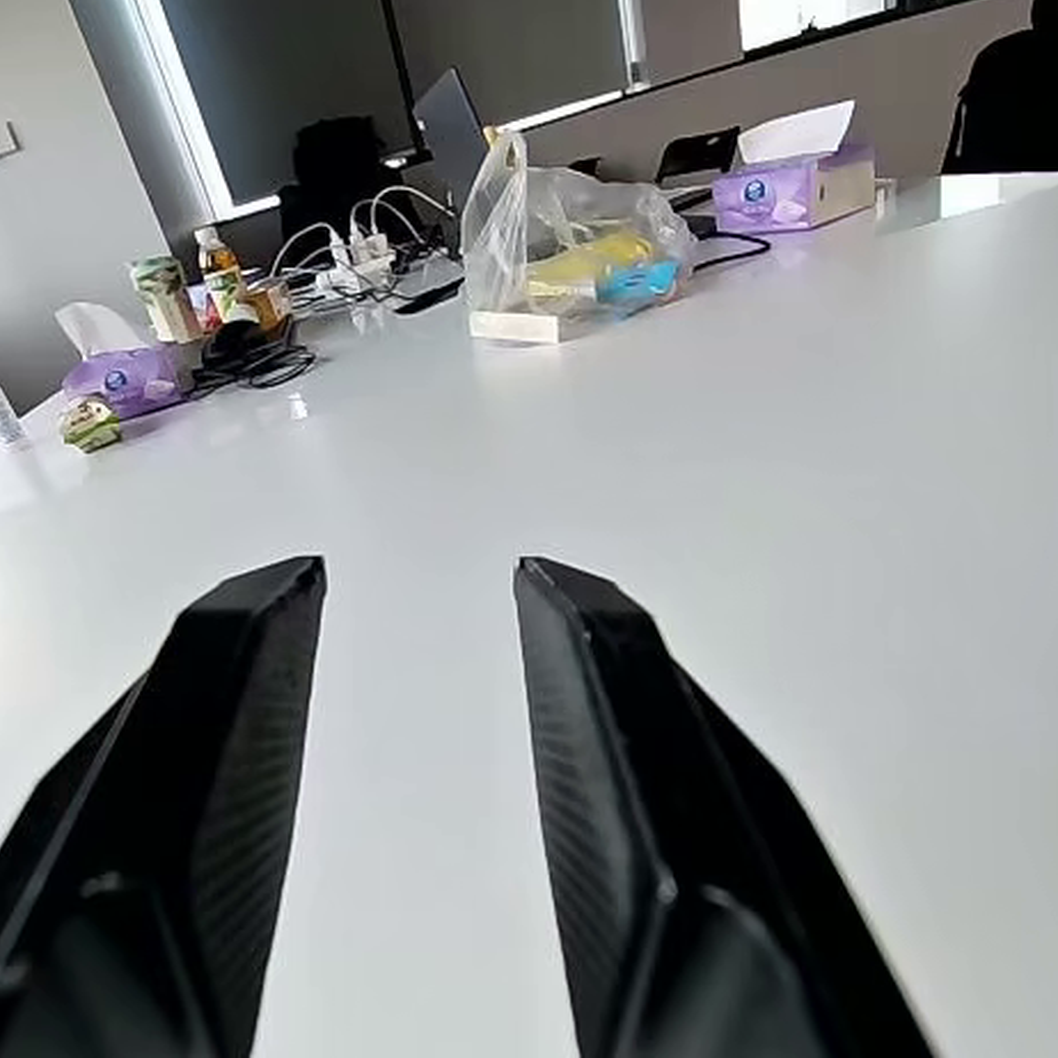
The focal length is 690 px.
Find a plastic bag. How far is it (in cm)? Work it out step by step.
Location: (564, 243)
Edges: (463, 220), (691, 236)
Size in pixels = sqrt((691 - 463)**2 + (236 - 220)**2) = 229 px
Actual size ~ 20.3 cm
Depth = focal length * actual size / size in pixels = 690 * 20.3 / 229 = 61.2 cm
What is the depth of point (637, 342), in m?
0.50
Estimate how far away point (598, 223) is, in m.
0.61
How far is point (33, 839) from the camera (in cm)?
6.2
